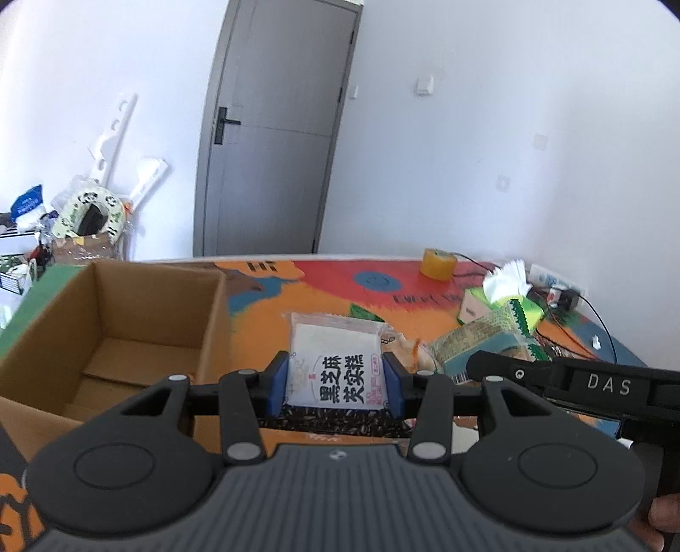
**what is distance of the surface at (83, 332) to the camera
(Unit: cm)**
roughly 24.0 cm

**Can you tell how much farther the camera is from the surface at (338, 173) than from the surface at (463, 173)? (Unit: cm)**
roughly 85.2 cm

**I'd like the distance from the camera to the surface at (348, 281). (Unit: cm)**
roughly 58.3 cm

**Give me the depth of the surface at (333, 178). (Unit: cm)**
roughly 197.0 cm

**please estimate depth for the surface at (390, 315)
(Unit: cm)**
roughly 49.1 cm

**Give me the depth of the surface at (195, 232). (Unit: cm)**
roughly 180.7 cm

